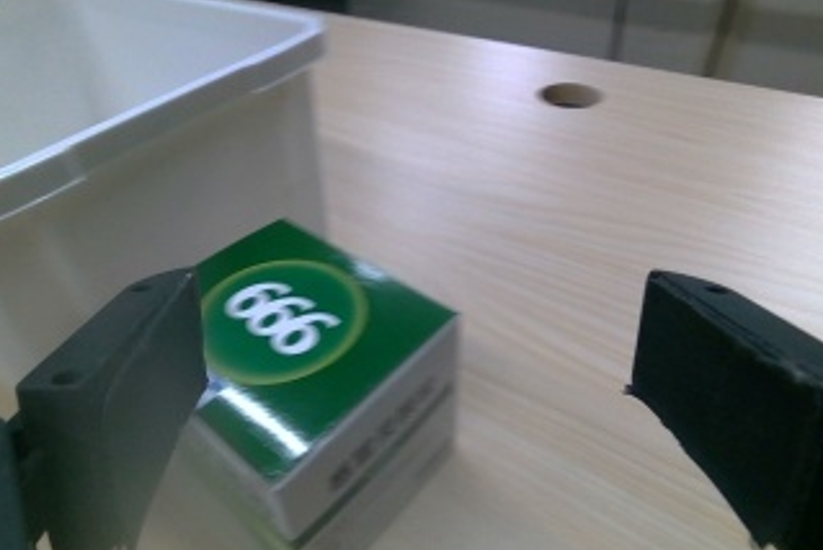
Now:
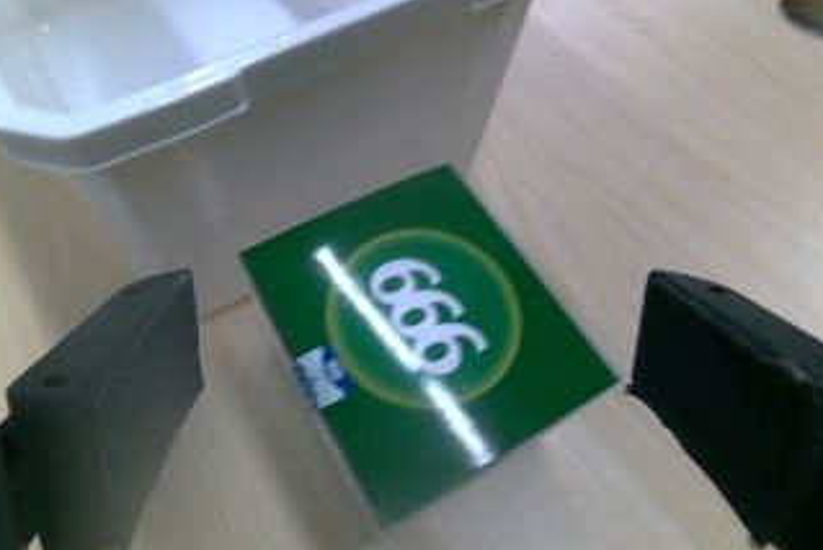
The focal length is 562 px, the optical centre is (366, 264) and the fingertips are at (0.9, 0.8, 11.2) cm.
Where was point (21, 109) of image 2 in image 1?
out of view
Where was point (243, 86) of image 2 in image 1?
[76, 160]
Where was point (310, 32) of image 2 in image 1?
[125, 116]
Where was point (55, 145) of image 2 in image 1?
out of view
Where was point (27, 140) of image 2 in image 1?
out of view
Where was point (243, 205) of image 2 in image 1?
[100, 280]
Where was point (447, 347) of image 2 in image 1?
[303, 332]
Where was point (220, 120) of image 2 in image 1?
[61, 190]
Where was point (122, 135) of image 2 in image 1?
out of view
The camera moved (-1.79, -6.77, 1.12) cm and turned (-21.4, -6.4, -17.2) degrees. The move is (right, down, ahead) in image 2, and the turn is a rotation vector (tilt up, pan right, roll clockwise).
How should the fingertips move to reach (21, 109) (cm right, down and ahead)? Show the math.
Match in image 1: out of view, so can't triangulate
Estimated depth: about 12.1 cm
Right of the camera = (x - centre x) * depth / focal length = (21 - 366) * 12.1 / 562 = -7.4 cm
Down from the camera = (y - centre y) * depth / focal length = (109 - 264) * 12.1 / 562 = -3.3 cm
Offset = (right, down, depth) - fingertips = (-7.4, -3.3, 12.1) - (0.9, 0.8, 11.2) = (-8.3, -4.1, 0.9) cm
If I closed now, would that point be between the fingertips? no
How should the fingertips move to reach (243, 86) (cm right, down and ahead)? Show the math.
Match in image 1: (76, 160)
Lens distortion: small
With the camera's turn undone = (76, 160) rotated by (21.4, 6.4, 17.2) degrees = (189, -160)
Shift in y = -160 - 86 = -246 px
Pixels from centre = -160 - 264 = -424 px
Depth = (focal length * move down - pixels from centre * move ahead) / shift = (562 * (-6.77) - (-424) * 1.12) / (-246) = (-3804.74 - (-474.88)) / (-246) = -3329.86 / (-246) = 13.5 cm
Right of the camera = (x - centre x) * depth / focal length = (243 - 366) * 13.5 / 562 = -3.0 cm
Down from the camera = (y - centre y) * depth / focal length = (86 - 264) * 13.5 / 562 = -4.3 cm
Offset = (right, down, depth) - fingertips = (-3.0, -4.3, 13.5) - (0.9, 0.8, 11.2) = (-3.9, -5.1, 2.3) cm
If I closed now, would that point be between the fingertips? no
